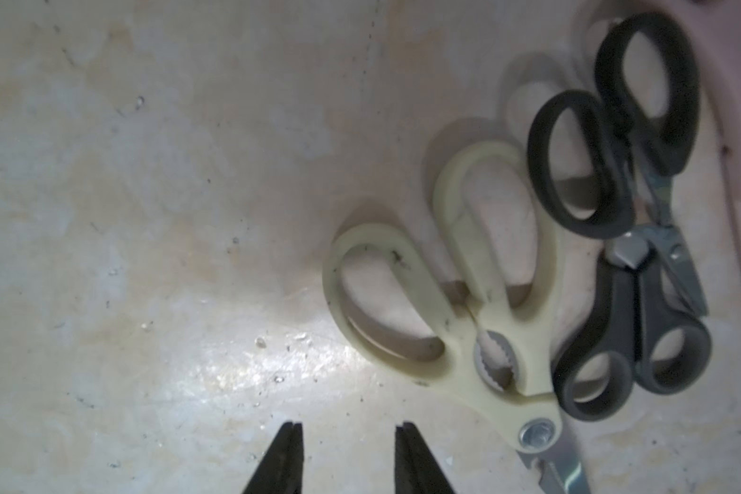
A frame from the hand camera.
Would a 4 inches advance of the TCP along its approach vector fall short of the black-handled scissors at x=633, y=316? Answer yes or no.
No.

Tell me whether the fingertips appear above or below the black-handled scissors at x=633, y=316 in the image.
Below.

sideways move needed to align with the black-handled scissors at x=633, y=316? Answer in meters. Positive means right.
+0.118

